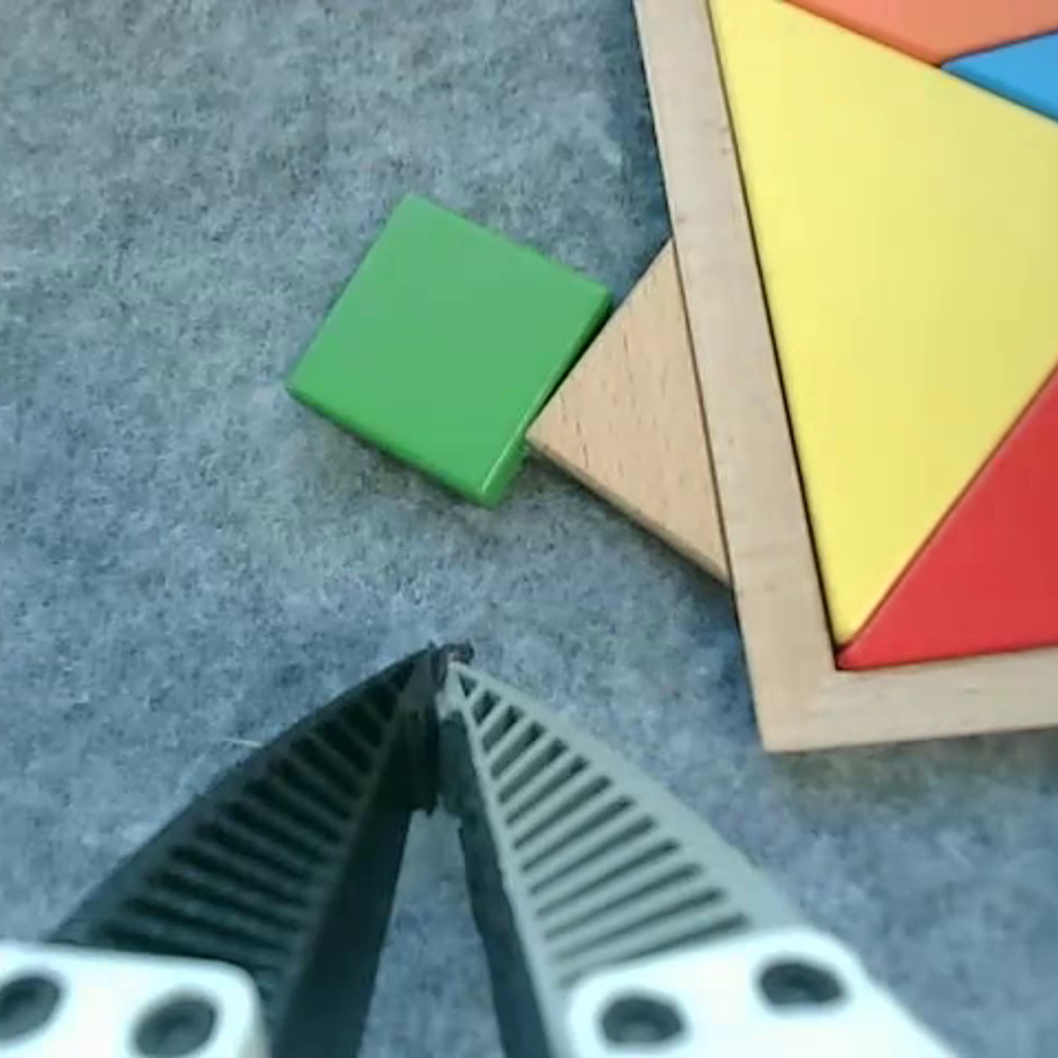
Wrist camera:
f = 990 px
**Question:** After rotating the image 180 degrees, is the plain wood triangle @ [624, 419] on the right or left of the green square @ [452, 331]?
**Answer:** Left

**Question:** Rotate the picture so its left edge becomes the top. Is the green square @ [452, 331] now below or above the plain wood triangle @ [624, 419]?
**Answer:** Above

